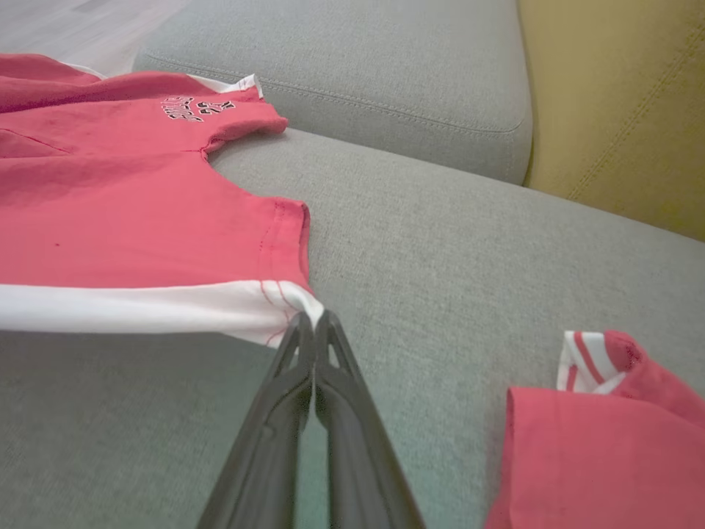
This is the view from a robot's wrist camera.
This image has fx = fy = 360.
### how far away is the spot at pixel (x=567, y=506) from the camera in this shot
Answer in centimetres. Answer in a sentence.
The spot at pixel (x=567, y=506) has a depth from the camera of 12.5 cm.

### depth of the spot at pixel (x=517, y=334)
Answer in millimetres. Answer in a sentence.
Looking through the camera, the spot at pixel (x=517, y=334) is about 209 mm away.

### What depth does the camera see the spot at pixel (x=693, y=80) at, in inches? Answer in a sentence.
The spot at pixel (x=693, y=80) appears at a camera distance of 12.8 in.

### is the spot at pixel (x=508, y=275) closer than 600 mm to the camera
yep

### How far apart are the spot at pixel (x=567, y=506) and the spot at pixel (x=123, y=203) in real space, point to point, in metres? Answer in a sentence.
The vector from the spot at pixel (x=567, y=506) to the spot at pixel (x=123, y=203) has a length of 0.261 m.

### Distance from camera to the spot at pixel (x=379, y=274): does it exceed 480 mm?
nope

